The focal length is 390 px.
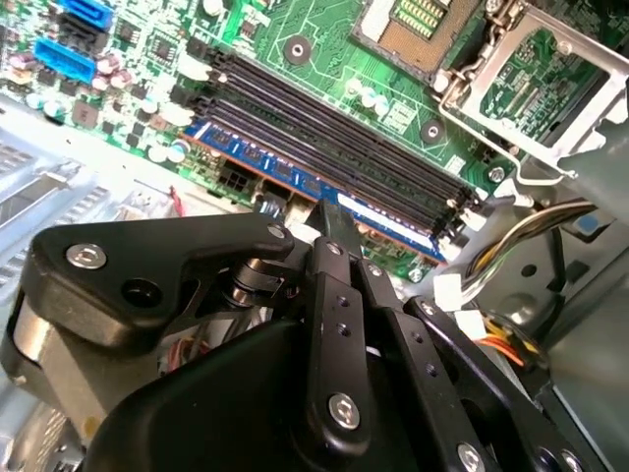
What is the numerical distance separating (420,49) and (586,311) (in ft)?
0.66

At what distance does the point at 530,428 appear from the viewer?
83 millimetres

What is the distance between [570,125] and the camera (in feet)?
0.56

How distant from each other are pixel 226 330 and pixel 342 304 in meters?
0.19

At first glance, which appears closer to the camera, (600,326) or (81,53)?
(81,53)

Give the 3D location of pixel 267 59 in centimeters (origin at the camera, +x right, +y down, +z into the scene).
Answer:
(-2.0, -7.8, 17.1)

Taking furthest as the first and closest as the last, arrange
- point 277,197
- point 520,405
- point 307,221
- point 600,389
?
point 600,389, point 277,197, point 307,221, point 520,405

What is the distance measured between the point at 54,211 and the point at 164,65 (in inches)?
3.10

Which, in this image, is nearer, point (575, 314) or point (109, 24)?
point (109, 24)

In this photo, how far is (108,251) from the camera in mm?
72

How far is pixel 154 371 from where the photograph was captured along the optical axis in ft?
0.22

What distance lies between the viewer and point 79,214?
16.8cm

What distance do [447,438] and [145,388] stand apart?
51 mm

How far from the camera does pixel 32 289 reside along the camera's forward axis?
0.06 m

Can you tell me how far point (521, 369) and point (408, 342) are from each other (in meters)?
0.16

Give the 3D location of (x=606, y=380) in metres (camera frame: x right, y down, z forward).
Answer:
(0.180, 0.089, 0.236)

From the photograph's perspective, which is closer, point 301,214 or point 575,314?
point 301,214

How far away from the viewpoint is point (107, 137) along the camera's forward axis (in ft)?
0.61

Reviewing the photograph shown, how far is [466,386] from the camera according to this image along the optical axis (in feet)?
0.32

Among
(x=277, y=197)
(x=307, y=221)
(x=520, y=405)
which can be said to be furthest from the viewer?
(x=277, y=197)

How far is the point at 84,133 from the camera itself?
0.20 m

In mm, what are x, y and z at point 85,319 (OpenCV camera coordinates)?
(-37, 14, 63)

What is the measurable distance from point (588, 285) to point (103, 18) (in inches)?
12.16
